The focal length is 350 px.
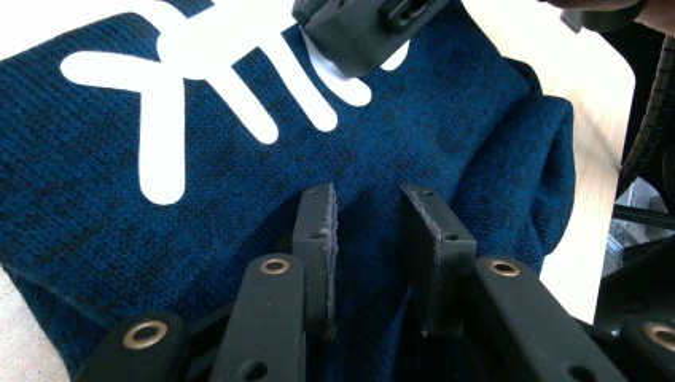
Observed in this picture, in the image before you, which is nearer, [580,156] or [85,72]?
[85,72]

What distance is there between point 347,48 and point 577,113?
23.0 cm

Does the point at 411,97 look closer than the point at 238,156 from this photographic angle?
No

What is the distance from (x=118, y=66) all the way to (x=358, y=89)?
0.085m

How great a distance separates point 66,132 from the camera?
0.301ft

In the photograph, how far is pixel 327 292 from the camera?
0.252ft

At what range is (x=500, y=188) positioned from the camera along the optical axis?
0.146 m

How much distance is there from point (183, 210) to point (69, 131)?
0.118ft

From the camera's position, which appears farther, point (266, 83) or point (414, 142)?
point (414, 142)

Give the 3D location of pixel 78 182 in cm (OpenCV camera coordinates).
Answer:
(-6.9, -0.2, 9.2)

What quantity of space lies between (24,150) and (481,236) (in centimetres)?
13.7

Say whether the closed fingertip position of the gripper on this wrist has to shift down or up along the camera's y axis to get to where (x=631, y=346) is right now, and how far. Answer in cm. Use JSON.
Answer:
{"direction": "down", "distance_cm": 1.8}

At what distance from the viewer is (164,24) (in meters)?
0.112

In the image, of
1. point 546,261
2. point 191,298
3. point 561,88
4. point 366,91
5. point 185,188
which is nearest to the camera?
point 191,298

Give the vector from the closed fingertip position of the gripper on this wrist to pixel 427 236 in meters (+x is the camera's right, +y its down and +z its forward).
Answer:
(0.011, 0.003, -0.034)

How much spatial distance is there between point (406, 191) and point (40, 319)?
0.104 metres

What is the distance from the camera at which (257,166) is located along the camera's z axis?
10.9 cm

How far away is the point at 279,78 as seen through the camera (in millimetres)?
126

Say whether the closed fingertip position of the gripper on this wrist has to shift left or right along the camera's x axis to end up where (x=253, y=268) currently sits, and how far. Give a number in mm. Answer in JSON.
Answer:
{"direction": "left", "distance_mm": 26}

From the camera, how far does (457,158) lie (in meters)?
0.161

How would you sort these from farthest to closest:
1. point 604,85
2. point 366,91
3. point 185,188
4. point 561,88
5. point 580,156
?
point 604,85 → point 561,88 → point 580,156 → point 366,91 → point 185,188

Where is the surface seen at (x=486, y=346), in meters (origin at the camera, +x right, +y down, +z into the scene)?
(0.028, 0.029, 0.064)

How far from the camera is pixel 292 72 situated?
129 millimetres

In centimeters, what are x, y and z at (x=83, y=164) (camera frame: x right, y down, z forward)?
(-6.9, -0.7, 9.3)

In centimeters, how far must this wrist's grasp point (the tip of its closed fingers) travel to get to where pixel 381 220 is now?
0.9

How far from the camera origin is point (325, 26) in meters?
0.101
